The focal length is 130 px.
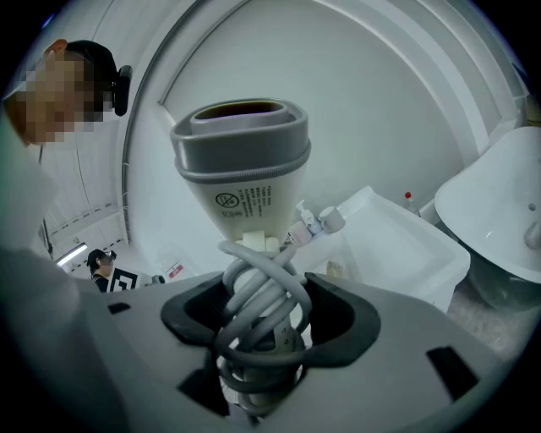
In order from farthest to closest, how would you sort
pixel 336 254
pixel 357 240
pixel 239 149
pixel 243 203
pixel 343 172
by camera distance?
1. pixel 343 172
2. pixel 336 254
3. pixel 357 240
4. pixel 243 203
5. pixel 239 149

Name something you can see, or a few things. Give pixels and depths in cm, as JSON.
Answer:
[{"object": "hair dryer", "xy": [245, 168], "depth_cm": 6.3}]

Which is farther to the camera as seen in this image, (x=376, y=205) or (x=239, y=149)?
(x=376, y=205)

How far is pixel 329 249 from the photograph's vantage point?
0.536 metres

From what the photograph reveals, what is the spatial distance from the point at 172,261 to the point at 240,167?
1.661 metres

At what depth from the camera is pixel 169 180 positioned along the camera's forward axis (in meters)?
0.889

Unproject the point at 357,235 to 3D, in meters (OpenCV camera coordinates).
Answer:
(0.306, 0.081, 0.401)

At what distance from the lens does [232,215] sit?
0.284 feet

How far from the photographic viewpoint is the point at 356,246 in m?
0.365

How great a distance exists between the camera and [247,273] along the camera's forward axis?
3.49 inches

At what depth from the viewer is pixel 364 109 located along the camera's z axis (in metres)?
0.480

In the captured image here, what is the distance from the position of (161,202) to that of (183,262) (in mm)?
718

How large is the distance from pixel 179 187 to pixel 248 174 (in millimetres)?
1090

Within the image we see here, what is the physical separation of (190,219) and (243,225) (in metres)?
1.072

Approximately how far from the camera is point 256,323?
2.92 inches

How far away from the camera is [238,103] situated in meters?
0.076

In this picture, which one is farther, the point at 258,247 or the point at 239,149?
the point at 258,247

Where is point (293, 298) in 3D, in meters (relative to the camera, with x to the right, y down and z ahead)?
(0.016, 0.063, 0.082)
